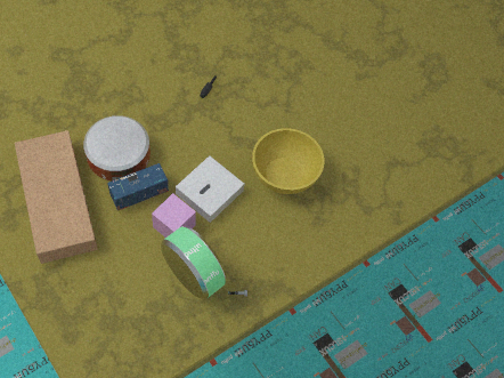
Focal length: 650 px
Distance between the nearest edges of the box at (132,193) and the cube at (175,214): 2.5 cm
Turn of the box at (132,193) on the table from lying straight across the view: 27°
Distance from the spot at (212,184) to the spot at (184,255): 14.8 cm
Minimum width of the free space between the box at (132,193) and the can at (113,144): 0.7 cm
